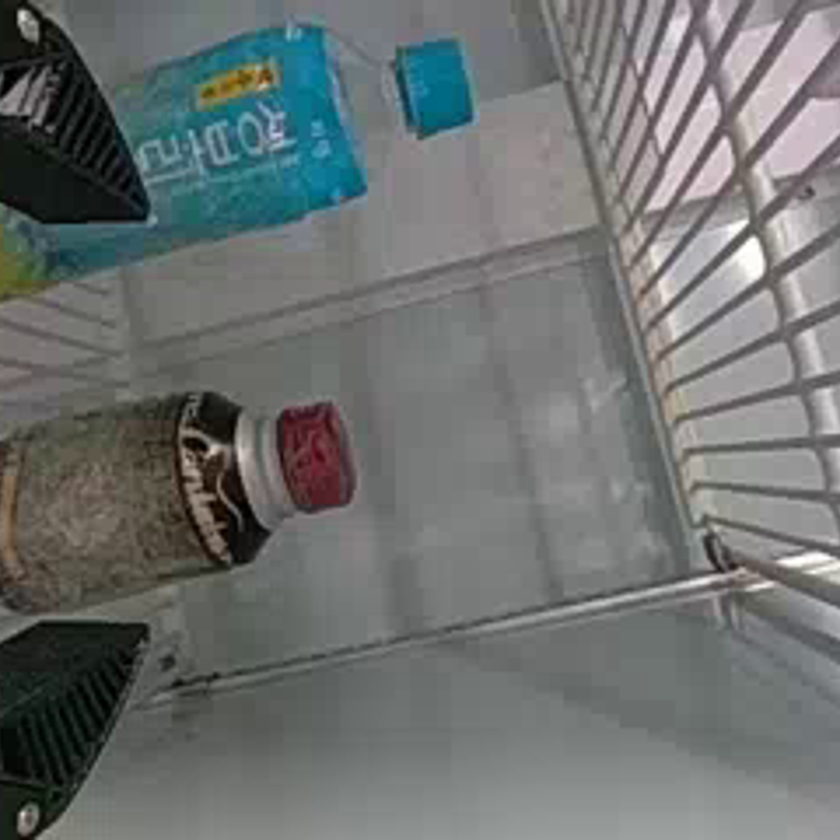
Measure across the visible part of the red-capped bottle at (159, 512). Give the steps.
Physical size: about 6.2 cm
Opposite edges: (132, 403), (177, 580)
Size in the image = sqrt((177 - 132)^2 + (580 - 403)^2) = 183 px
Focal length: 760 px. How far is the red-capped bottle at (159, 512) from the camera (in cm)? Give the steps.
Depth = focal length * physical size / size in the image = 760 * 6.2 / 183 = 25.7 cm
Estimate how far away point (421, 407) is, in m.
0.418
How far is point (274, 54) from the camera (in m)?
0.250
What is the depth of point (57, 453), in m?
0.256
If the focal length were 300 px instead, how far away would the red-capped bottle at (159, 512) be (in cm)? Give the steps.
Depth = focal length * physical size / size in the image = 300 * 6.2 / 183 = 10.2 cm
